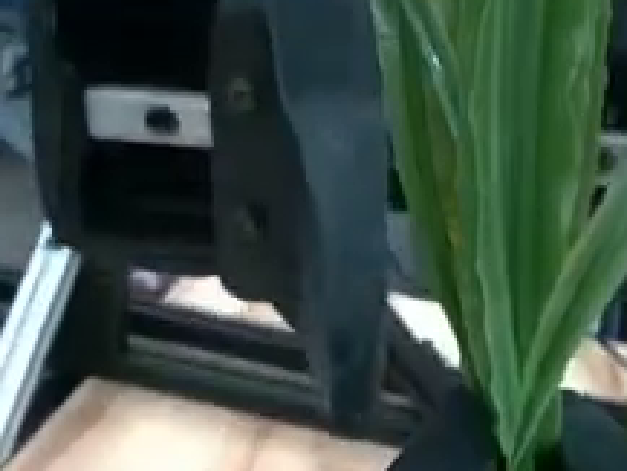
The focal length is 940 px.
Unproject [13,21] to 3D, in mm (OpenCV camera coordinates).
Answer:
(-848, -612, 2865)

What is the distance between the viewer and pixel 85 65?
0.577ft

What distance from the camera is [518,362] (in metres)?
0.10

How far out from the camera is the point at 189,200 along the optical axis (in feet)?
0.61

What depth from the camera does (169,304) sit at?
64.3cm

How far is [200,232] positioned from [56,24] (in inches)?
1.74

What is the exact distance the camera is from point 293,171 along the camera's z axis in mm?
138

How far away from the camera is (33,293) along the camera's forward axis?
20.95 inches

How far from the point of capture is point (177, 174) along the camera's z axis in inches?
7.25

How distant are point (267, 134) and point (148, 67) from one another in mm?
37

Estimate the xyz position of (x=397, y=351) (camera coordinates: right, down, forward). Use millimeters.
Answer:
(48, 65, 527)

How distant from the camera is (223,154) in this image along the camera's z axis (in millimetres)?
160

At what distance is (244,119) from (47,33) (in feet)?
0.14

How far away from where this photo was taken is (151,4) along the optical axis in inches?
6.74

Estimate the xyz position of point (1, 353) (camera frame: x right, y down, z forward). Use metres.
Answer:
(-0.163, 0.063, 0.522)

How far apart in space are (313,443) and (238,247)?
0.40 m

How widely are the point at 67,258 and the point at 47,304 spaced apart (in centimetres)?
2.8
